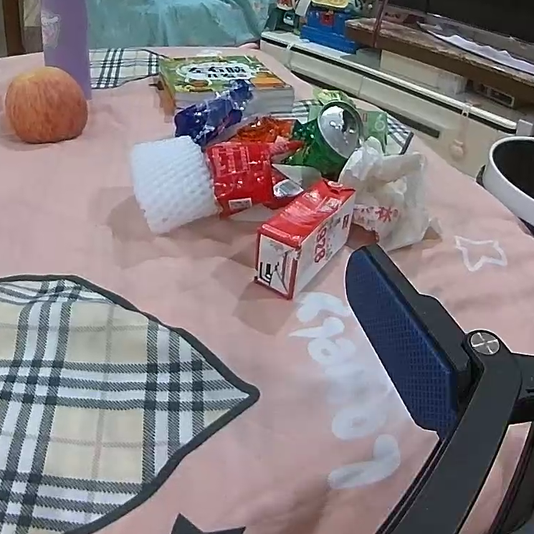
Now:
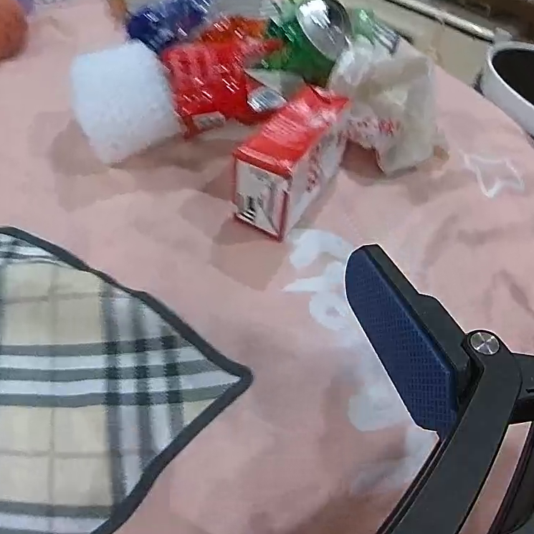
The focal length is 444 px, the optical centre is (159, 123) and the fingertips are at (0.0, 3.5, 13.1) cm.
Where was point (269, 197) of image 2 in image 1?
[282, 264]
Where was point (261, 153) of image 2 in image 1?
[278, 229]
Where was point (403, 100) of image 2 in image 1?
[403, 191]
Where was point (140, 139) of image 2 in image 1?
[184, 216]
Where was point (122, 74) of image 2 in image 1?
[171, 161]
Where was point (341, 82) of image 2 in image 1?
[350, 176]
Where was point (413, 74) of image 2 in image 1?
[409, 171]
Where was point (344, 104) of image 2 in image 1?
[350, 194]
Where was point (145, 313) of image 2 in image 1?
[181, 343]
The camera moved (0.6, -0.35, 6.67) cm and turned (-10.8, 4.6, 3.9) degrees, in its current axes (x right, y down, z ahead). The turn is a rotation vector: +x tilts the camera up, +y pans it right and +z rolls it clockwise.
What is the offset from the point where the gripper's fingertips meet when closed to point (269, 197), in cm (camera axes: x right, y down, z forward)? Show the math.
Match in image 1: (282, 264)
Lens distortion: too large to triangulate
Estimated depth ≈ 21.0 cm
Right of the camera ≈ 5.4 cm
Down from the camera ≈ 3.6 cm
From the fingertips = (right, down, depth) - fingertips = (5.4, 3.6, 21.0) - (0.0, 3.5, 13.1) = (5.4, 0.1, 7.9) cm
Between the fingers? no
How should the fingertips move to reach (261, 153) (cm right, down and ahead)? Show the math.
Match in image 1: (278, 229)
Lens distortion: too large to triangulate
Estimated depth ≈ 21.0 cm
Right of the camera = (x - centre x) * depth / focal length = (261 - 159) * 21.0 / 444 = 4.8 cm
Down from the camera = (y - centre y) * depth / focal length = (153 - 123) * 21.0 / 444 = 1.4 cm
From the fingertips = (right, down, depth) - fingertips = (4.8, 1.4, 21.0) - (0.0, 3.5, 13.1) = (4.8, -2.1, 7.9) cm
Between the fingers? no
